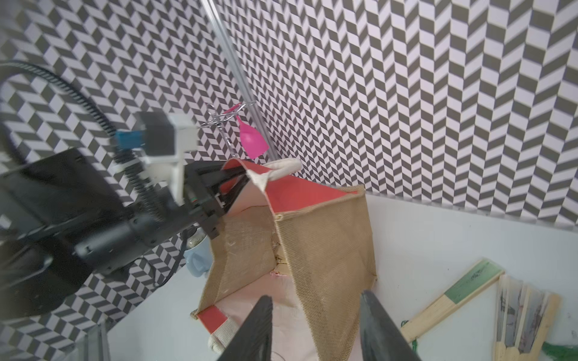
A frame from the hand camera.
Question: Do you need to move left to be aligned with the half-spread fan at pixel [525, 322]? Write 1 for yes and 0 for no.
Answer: 0

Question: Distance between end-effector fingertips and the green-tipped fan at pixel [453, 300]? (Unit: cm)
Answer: 38.8 cm

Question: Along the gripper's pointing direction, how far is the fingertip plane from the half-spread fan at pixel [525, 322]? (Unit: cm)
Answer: 12.2 cm

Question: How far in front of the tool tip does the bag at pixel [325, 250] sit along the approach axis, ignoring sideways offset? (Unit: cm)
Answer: 12.7 cm

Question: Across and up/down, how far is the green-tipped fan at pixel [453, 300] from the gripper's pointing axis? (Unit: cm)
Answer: 26.5 cm right / 23.0 cm down

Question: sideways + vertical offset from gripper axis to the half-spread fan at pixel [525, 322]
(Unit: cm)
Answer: 33.5 cm right / 21.4 cm down

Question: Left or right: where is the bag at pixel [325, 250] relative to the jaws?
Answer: right

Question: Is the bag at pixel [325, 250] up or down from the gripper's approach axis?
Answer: down

